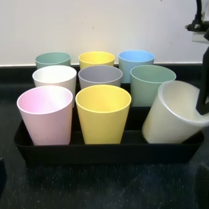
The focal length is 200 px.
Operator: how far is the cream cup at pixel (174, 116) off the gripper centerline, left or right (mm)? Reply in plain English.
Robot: 95 millimeters right or so.
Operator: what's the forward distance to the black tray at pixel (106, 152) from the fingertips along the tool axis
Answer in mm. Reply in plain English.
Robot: Around 150 millimeters to go.
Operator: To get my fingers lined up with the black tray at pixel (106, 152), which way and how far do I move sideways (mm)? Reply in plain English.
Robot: Probably 13 millimeters right.
